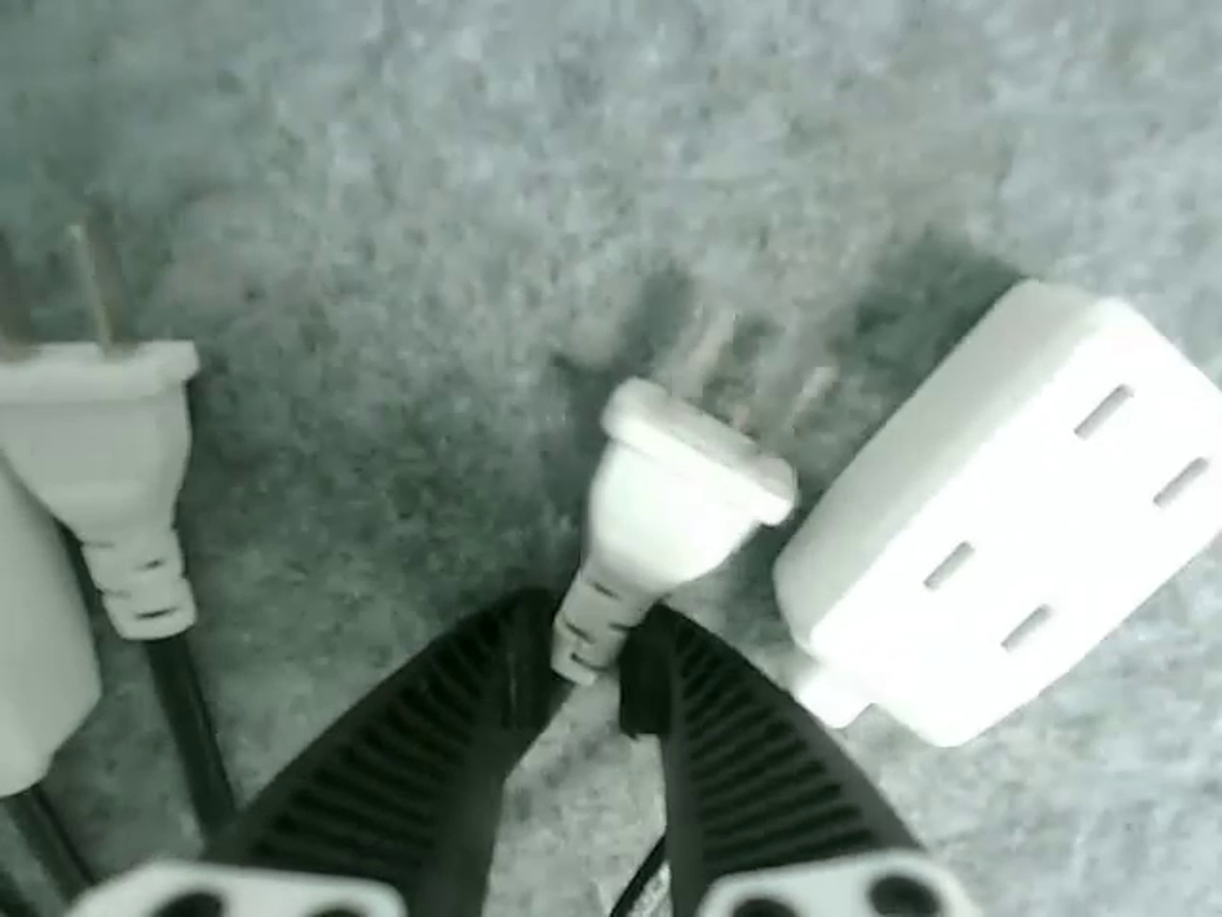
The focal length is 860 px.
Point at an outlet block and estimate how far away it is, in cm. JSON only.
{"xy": [993, 518], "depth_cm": 11.2}
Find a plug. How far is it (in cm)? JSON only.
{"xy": [673, 493], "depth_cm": 11.6}
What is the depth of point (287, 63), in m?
0.115
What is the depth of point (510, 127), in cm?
11.6
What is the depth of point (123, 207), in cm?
12.1
